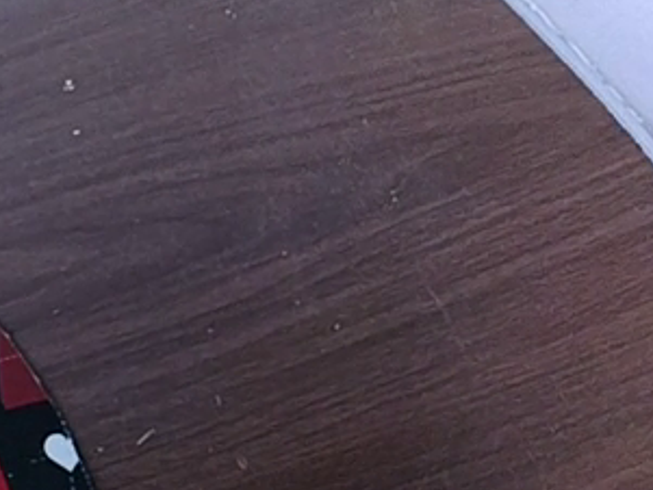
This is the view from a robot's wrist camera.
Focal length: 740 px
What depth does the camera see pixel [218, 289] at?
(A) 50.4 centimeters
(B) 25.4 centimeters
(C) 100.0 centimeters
(B) 25.4 centimeters

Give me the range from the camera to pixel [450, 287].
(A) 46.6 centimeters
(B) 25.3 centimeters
(B) 25.3 centimeters

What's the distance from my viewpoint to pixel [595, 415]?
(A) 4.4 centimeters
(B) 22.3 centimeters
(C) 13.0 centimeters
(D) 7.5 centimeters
(B) 22.3 centimeters

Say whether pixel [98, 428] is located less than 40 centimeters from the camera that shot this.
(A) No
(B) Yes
(B) Yes

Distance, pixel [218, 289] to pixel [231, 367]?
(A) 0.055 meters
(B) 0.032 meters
(B) 0.032 meters

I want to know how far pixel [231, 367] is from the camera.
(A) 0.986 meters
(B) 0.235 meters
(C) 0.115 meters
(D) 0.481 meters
(B) 0.235 meters

